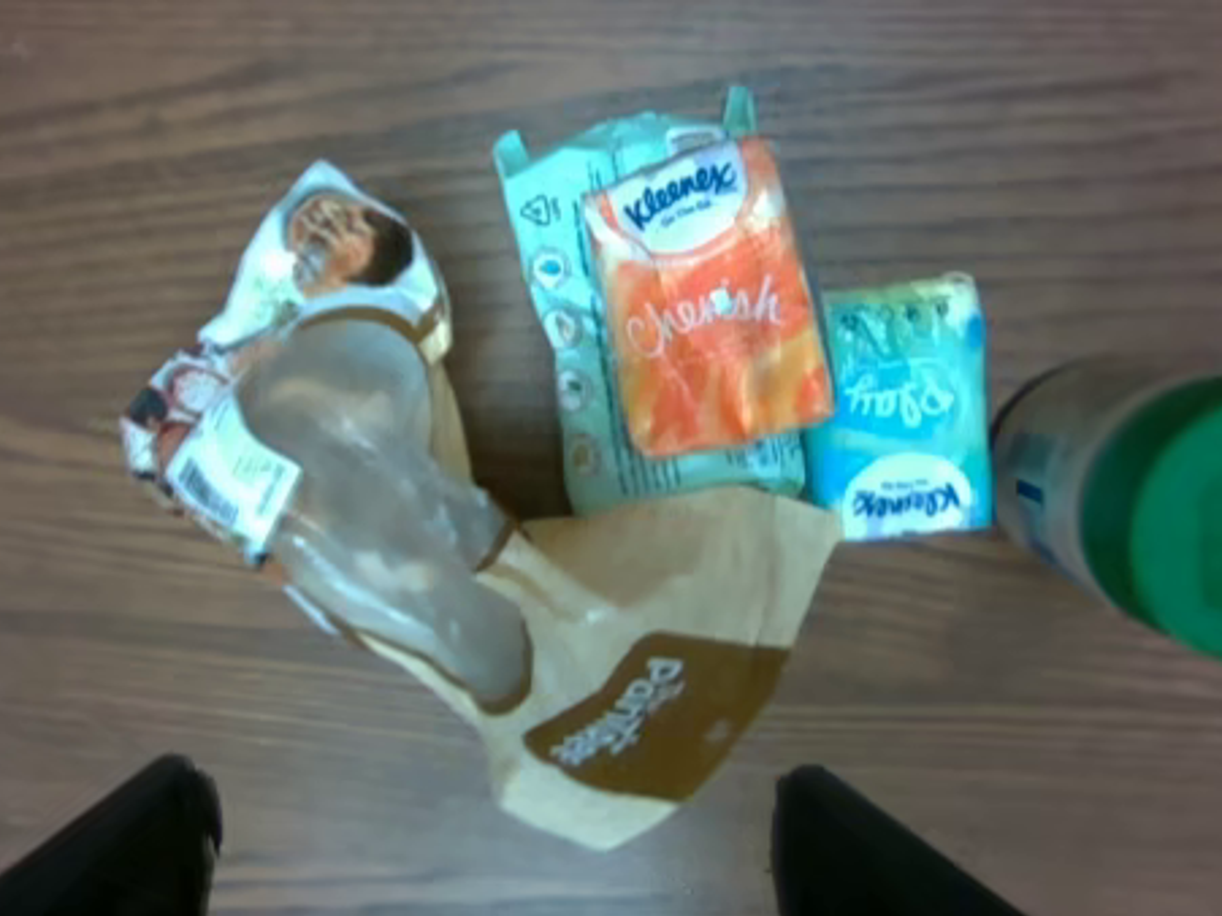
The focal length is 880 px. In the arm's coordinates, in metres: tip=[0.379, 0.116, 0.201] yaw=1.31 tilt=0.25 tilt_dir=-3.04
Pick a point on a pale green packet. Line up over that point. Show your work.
Pale green packet: at (632, 144)
Spot straight below the gripper: (567, 488)
Error right in the image ~ 0.018 m
Error up in the image ~ 0.099 m
Image right, in the arm's axes = (cos(yaw), sin(yaw)) = (cos(1.31), sin(1.31)) = (0.258, 0.966)
Image up, in the arm's axes = (-sin(yaw), cos(yaw)) = (-0.966, 0.258)
Move = error right * image right + error up * image up = 0.018 * (0.258, 0.966) + 0.099 * (-0.966, 0.258) = (-0.091, 0.043) m
Goal = tip + move = (0.379, 0.116) + (-0.091, 0.043) = (0.288, 0.159) m
Distance to move = sqrt((-0.091)**2 + 0.043**2) = 0.101 m
Already lined up (within 0.02 m)? 0.101 >= 0.02, so no
